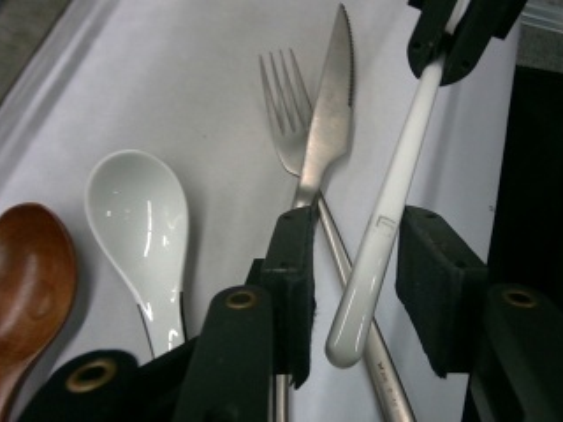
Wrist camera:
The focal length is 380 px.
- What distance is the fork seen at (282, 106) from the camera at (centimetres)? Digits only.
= 20.8
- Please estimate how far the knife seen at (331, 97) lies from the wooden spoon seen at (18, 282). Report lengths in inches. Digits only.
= 6.5
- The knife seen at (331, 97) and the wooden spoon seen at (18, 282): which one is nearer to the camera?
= wooden spoon
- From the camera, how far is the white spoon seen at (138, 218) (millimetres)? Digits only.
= 170
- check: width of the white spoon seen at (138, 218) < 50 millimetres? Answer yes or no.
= Yes.
